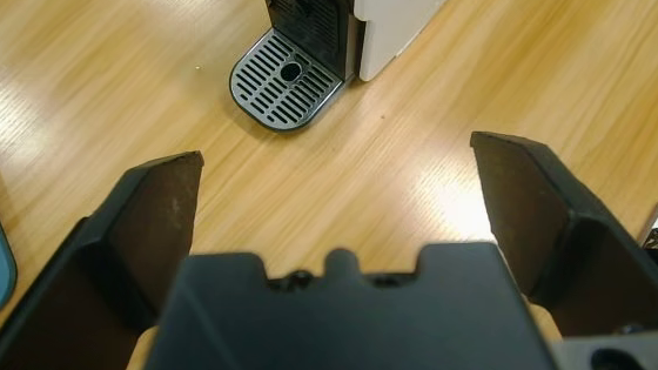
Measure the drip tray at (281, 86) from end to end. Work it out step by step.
Real size ≈ 8.2 cm
Opposite edges: (246, 54), (315, 114)
Apparent size = √((315 − 246)² + (114 − 54)²) = 91 px
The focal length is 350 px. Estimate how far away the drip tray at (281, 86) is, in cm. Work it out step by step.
Depth = focal length × real size ÷ apparent size = 350 × 8.2 ÷ 91 = 31.5 cm
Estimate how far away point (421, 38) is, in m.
0.343
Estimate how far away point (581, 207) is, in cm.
7.4
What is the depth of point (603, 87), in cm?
33.3
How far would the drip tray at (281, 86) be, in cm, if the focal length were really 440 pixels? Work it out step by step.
Depth = focal length × real size ÷ apparent size = 440 × 8.2 ÷ 91 = 39.6 cm
